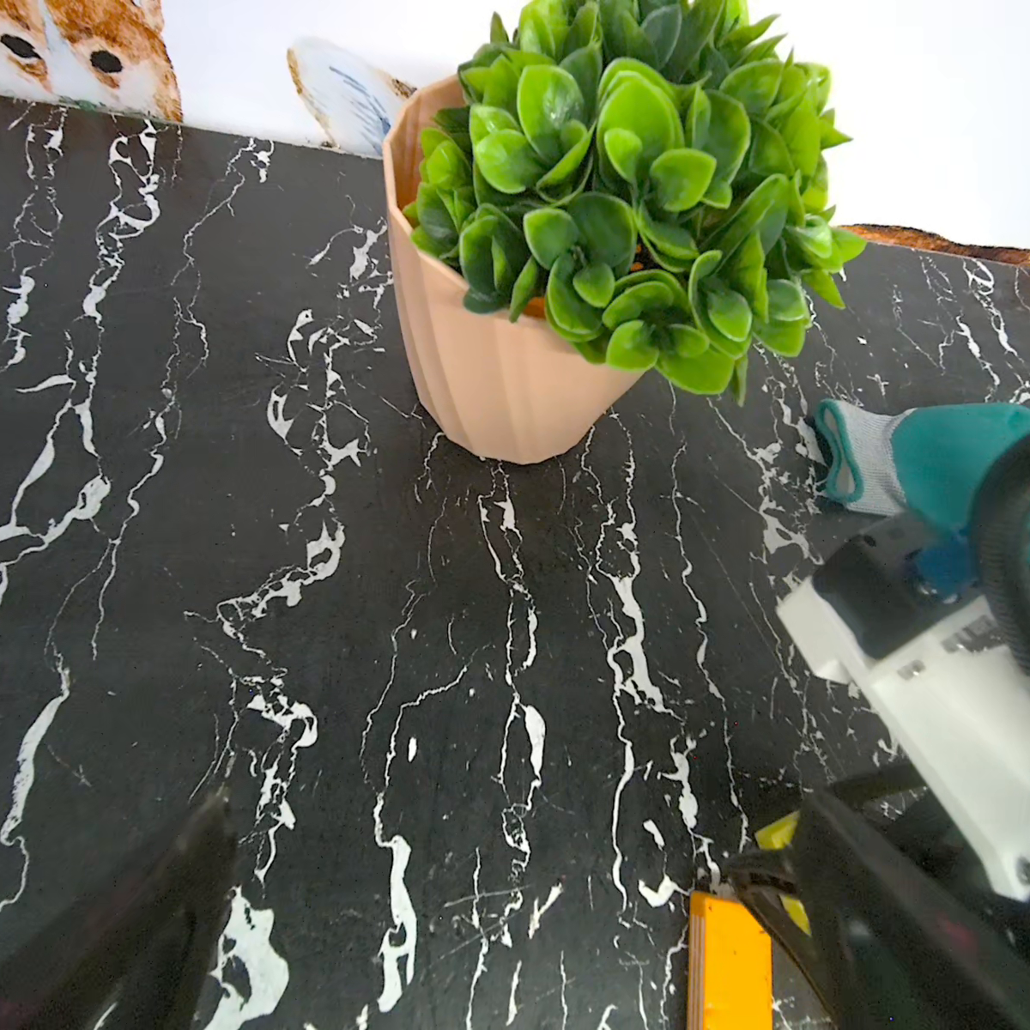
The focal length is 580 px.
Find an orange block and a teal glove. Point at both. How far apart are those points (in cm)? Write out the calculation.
Orange block: pixel (730, 946), depth ≈ 22.6 cm
Teal glove: pixel (912, 459), depth ≈ 34.4 cm
Offset across the image ≈ 24.1 cm
Depth offset = 34.4 − 22.6 = 11.8 cm
Distance = √(offset across the image² + depth offset²) = √(24.1² + 11.8²) = 26.8 cm
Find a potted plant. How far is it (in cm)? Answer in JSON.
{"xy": [609, 177], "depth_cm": 16.5}
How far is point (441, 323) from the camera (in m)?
0.216
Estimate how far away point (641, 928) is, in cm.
23.4
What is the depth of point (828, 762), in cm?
27.7
